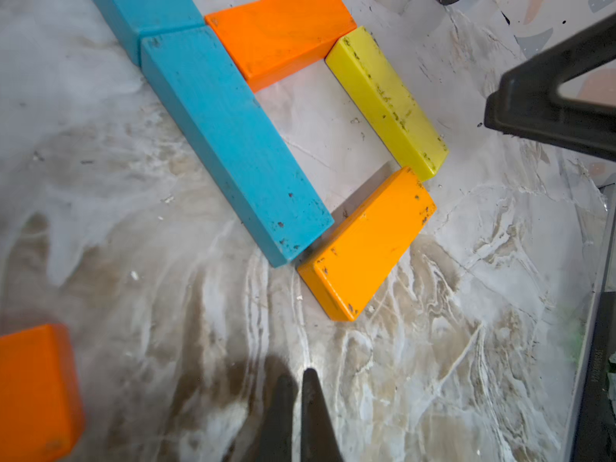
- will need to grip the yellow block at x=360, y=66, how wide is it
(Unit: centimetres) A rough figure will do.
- About 3 centimetres, judging by the image.
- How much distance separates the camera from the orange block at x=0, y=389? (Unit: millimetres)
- About 57 millimetres from the camera.
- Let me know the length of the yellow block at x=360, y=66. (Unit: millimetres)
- Maybe 87 millimetres.
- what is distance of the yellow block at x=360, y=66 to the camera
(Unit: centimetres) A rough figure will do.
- Its depth is about 14 centimetres.
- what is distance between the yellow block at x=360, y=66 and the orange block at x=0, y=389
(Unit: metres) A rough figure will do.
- Close to 0.18 metres.
